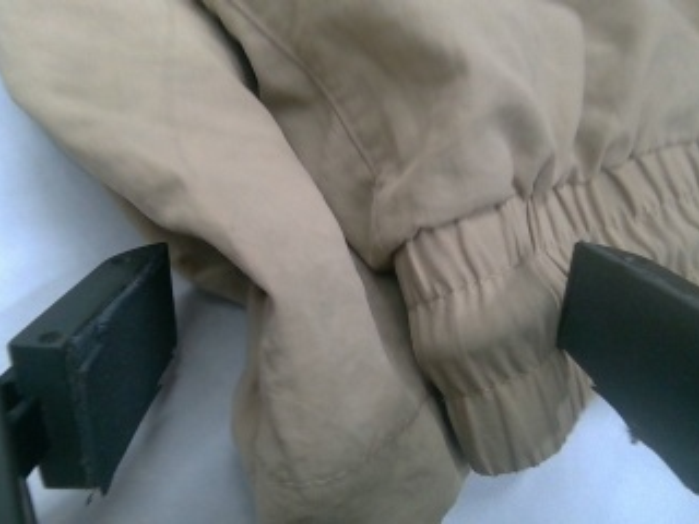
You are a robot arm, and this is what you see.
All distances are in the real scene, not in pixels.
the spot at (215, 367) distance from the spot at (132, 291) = 3.7 centimeters.
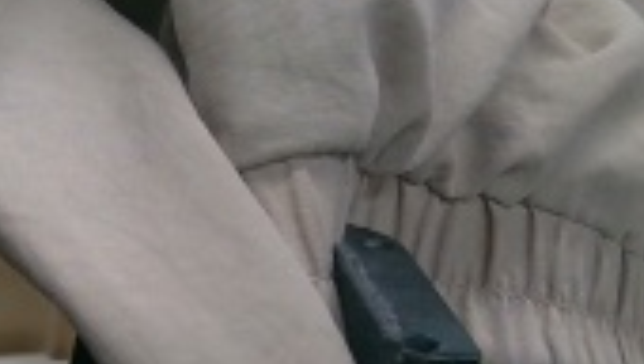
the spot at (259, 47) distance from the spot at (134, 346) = 4.3 centimeters.
